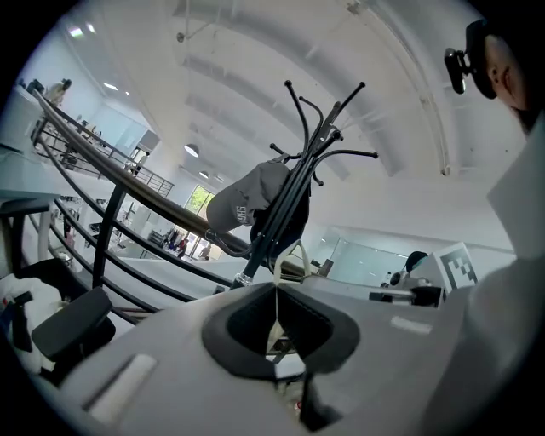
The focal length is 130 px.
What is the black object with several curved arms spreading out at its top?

A coat rack

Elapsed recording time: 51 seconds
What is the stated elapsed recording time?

51 seconds

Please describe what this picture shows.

The picture is a wide-angle view of a bright indoor space with a white ceiling, showing a black stand with curved arms holding a grey item, a curved railing to the left, part of a person at the upper right, and dark gripper jaws in the foreground.

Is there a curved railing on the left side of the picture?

Yes, a curved railing with dark bars is visible on the left side.

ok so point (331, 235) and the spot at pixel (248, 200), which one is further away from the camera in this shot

point (331, 235)

